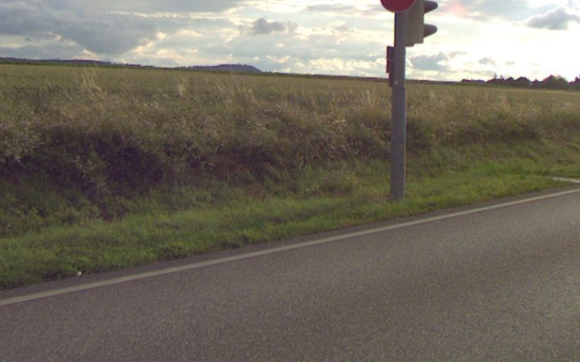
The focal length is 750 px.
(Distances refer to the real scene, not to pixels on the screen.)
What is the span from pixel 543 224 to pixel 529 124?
45.9ft

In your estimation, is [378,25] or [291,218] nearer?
[291,218]

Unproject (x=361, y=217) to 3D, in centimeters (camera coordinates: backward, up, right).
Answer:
(-973, -42, 87)

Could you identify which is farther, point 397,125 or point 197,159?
point 397,125

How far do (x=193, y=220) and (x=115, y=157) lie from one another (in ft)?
9.67

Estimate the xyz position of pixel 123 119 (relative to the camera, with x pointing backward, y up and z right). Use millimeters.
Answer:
(-11560, 928, -2632)

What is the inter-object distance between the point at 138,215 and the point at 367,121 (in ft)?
30.1

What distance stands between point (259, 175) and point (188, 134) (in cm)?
166

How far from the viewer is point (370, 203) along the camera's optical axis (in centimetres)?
1051

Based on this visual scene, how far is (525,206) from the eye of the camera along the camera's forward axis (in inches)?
425

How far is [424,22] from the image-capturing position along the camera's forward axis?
11813 millimetres

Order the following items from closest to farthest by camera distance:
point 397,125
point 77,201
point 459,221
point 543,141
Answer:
1. point 459,221
2. point 77,201
3. point 397,125
4. point 543,141

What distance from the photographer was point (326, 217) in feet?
29.7

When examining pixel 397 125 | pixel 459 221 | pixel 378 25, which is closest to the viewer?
pixel 459 221

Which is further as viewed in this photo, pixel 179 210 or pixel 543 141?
pixel 543 141

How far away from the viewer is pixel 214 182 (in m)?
12.6

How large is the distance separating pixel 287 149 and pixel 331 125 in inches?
86.8

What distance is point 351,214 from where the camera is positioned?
390 inches

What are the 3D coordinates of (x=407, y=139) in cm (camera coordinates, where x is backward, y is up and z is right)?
(-1798, 96, 268)

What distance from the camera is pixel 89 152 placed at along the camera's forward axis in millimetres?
11148

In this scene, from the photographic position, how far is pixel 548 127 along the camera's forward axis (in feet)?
76.5

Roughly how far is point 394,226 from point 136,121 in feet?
15.4

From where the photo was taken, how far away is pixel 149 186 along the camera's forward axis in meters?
11.6
